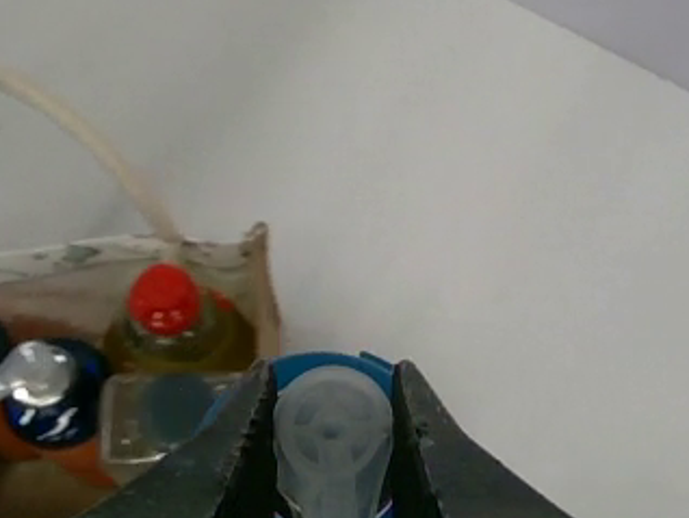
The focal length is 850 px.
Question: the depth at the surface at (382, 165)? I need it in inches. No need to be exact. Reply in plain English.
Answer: The surface at (382, 165) lies at roughly 25 inches from the camera.

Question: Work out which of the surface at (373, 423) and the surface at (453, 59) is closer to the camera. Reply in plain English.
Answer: Of the surface at (373, 423) and the surface at (453, 59), the camera is closer to the surface at (373, 423).

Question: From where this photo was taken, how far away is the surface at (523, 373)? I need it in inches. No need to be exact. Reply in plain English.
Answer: The z-distance from the camera to the surface at (523, 373) is 22 inches.

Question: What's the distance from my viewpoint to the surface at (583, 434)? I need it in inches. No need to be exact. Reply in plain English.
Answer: From the lens, the surface at (583, 434) is about 22 inches away.

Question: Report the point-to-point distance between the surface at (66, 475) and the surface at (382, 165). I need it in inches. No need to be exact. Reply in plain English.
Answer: The actual distance between the surface at (66, 475) and the surface at (382, 165) is close to 12 inches.

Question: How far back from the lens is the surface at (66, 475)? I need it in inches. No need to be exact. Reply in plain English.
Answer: In this image, the depth of the surface at (66, 475) is roughly 21 inches.

